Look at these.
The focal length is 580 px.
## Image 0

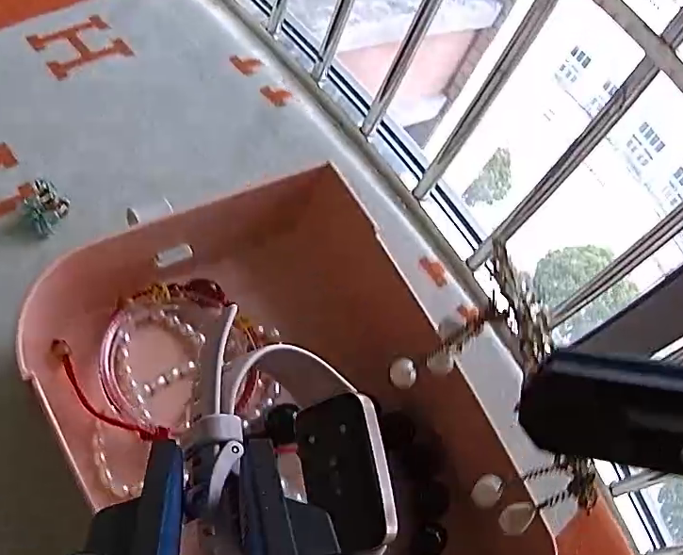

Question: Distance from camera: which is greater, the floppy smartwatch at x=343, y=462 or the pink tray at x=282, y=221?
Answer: the pink tray

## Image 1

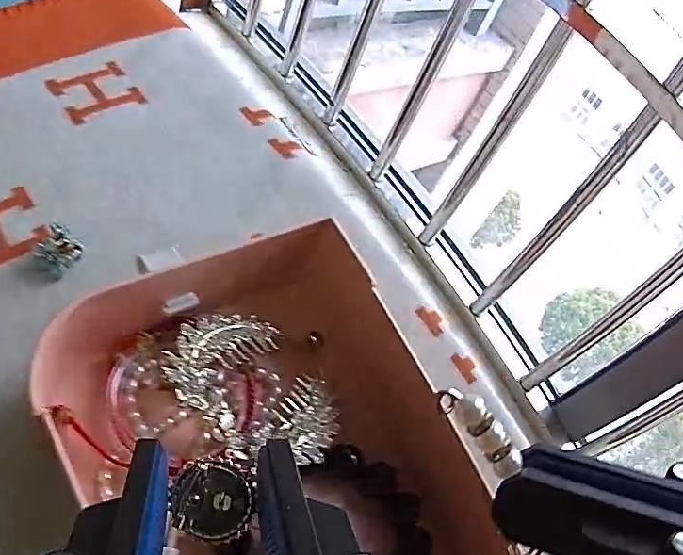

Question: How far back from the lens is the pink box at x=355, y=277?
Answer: 9.0 in

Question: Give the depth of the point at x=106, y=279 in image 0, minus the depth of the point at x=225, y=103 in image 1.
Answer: -5.2 in

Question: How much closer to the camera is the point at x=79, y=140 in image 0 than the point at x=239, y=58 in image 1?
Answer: 26.2 in

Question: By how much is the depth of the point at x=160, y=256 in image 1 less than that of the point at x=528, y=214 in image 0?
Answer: 15.3 in

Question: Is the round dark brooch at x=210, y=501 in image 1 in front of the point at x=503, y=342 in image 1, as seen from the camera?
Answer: yes

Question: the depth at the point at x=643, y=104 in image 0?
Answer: 18.9 in

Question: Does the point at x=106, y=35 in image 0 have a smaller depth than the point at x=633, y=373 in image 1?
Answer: yes

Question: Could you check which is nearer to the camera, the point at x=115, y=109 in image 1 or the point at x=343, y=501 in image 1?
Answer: the point at x=343, y=501 in image 1

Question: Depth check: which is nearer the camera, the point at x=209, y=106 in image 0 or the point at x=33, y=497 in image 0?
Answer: the point at x=33, y=497 in image 0

